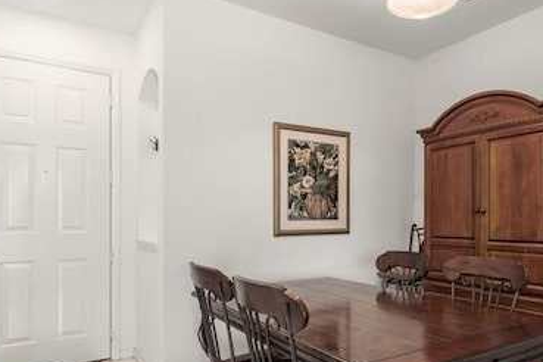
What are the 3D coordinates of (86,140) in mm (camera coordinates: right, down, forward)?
(-1464, -303, 3792)

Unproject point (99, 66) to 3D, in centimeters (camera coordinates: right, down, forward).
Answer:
(-138, -91, 391)

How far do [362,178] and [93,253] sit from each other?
238 cm

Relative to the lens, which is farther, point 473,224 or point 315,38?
point 315,38

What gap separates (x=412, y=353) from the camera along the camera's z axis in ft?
4.32

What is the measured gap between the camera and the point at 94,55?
3.91 m

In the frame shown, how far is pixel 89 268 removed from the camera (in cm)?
370

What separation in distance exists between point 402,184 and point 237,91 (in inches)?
72.4

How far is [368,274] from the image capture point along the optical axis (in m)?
3.83

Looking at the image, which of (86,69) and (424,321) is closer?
(424,321)

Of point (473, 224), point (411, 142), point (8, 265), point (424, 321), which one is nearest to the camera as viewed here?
point (424, 321)

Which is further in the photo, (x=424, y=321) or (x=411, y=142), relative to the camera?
(x=411, y=142)

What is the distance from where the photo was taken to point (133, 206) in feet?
12.7

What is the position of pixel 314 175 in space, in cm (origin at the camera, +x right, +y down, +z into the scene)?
(38, -3, 362)

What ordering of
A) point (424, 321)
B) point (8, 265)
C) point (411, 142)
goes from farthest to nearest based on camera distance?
1. point (411, 142)
2. point (8, 265)
3. point (424, 321)

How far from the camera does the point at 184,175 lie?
3104mm

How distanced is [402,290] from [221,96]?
6.20 ft

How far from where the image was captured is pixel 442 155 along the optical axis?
3.16 m

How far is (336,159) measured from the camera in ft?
12.3

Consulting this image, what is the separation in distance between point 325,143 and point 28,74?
2.34 metres

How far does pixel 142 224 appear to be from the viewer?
12.5 ft

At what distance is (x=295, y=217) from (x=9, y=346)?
2344mm

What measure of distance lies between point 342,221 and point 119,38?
8.03 feet
